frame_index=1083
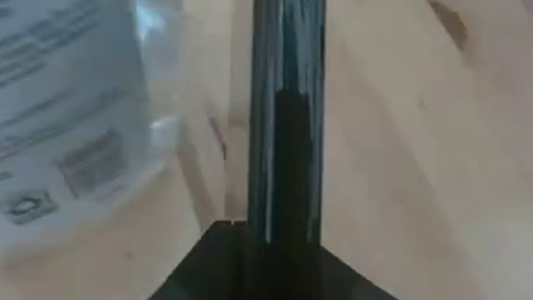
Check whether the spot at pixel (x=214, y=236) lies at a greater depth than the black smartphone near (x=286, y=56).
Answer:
Yes.
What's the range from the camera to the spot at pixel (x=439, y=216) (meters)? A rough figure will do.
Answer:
0.18
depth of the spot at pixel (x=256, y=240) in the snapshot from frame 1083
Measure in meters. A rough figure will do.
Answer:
0.06
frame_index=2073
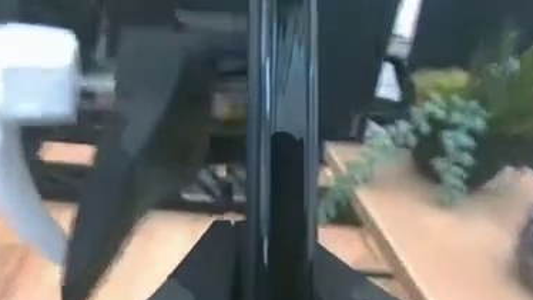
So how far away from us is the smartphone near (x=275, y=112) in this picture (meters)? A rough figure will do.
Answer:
0.07
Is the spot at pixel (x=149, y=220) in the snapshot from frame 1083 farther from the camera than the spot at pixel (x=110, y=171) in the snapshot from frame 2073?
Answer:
Yes.
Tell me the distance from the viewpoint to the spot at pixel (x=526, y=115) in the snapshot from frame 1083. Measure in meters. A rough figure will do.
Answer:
0.20
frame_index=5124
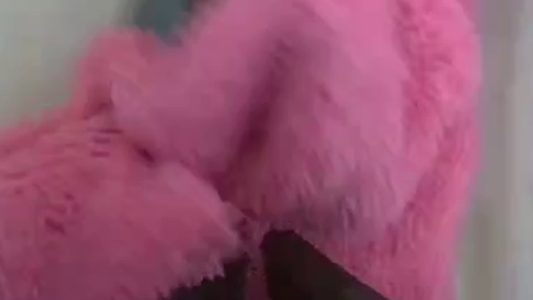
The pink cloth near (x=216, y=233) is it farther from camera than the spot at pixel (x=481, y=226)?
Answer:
No.
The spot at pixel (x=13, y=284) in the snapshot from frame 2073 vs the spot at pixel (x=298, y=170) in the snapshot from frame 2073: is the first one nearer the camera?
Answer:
No.
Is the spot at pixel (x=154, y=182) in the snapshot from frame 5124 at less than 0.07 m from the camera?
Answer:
No.
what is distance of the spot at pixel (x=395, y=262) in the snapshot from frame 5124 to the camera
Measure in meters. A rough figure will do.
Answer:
0.11
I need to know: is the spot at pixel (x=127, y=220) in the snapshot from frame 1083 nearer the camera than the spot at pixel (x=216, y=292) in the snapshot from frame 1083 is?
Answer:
No.
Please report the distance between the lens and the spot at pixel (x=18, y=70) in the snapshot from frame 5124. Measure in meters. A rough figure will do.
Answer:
0.10
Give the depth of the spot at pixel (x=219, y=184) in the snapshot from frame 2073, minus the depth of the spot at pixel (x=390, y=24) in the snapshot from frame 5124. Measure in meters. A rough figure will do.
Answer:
0.50
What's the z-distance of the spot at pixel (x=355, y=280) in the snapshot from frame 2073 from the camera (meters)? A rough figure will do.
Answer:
0.07
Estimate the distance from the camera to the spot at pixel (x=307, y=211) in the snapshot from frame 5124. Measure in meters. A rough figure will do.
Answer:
0.10
